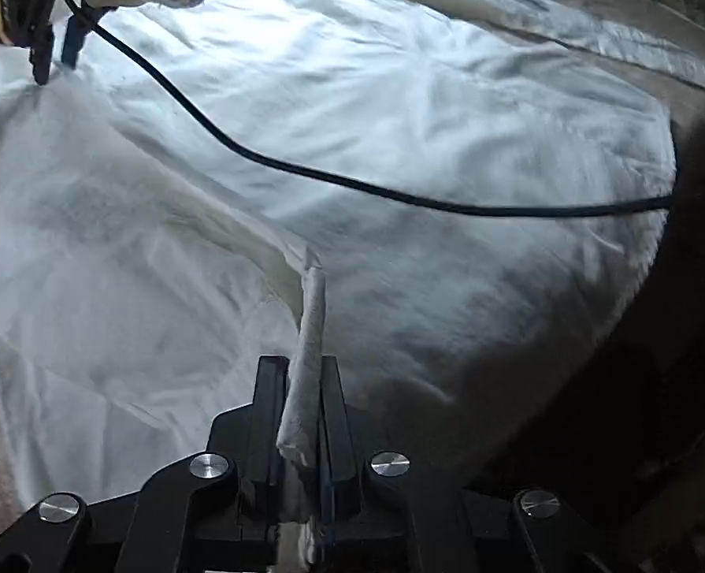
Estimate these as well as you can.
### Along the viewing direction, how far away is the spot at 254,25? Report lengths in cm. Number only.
40.7

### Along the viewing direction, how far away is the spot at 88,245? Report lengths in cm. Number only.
21.1

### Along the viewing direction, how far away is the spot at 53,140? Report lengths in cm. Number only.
26.6

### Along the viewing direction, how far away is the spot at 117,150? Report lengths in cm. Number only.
25.3

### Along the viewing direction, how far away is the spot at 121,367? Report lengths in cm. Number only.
17.5

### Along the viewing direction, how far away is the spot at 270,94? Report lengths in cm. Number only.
30.3

